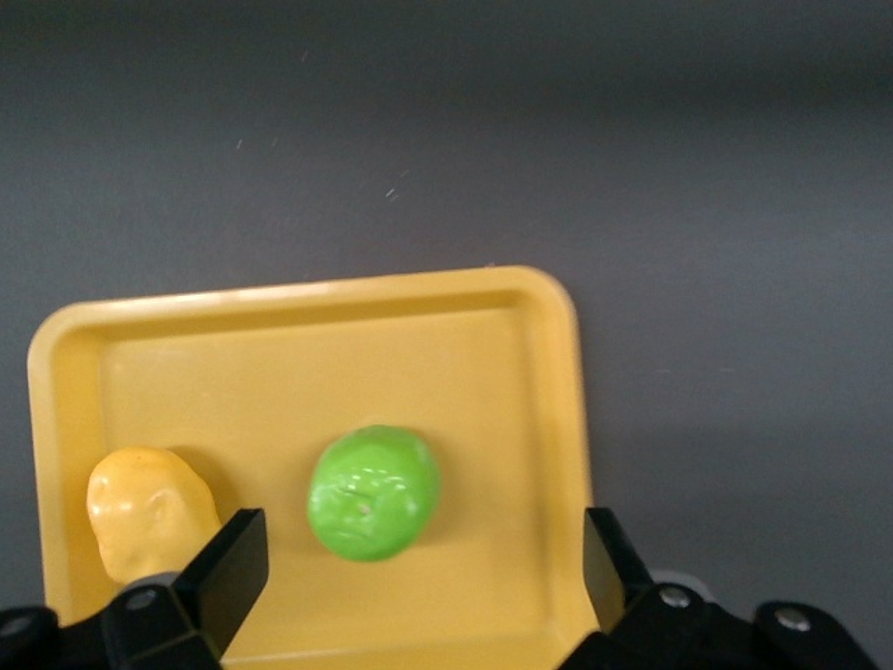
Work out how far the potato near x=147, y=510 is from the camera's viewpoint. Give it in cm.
It's about 29.5 centimeters away.
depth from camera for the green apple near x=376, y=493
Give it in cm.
Depth: 28.1 centimeters.
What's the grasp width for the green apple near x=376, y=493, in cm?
It measures about 6.9 centimeters.
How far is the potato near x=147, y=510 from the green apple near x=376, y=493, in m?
~0.130 meters
